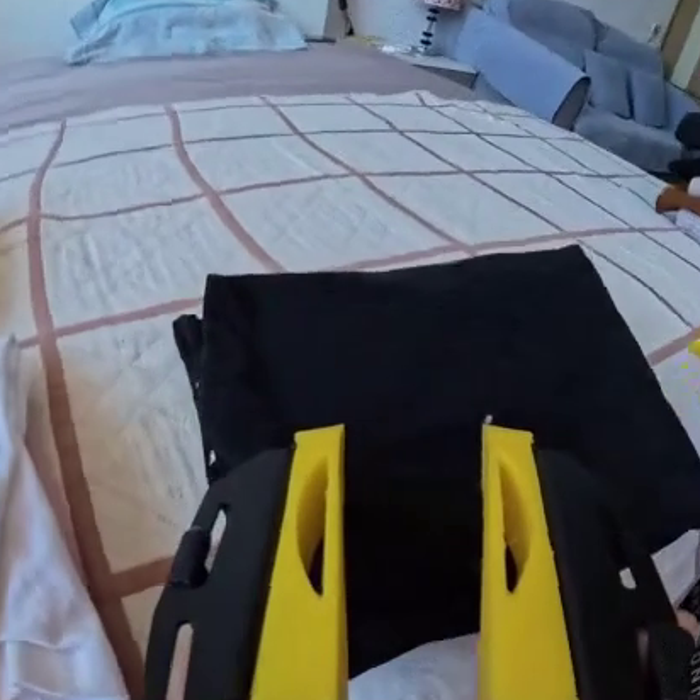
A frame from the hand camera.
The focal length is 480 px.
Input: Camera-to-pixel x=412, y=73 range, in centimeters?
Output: 140.2
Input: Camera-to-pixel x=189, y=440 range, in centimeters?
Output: 25.4
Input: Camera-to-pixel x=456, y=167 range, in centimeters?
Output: 69.5
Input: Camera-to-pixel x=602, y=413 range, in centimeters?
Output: 26.9
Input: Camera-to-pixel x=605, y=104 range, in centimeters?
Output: 249.7
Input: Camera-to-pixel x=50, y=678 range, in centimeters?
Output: 11.9
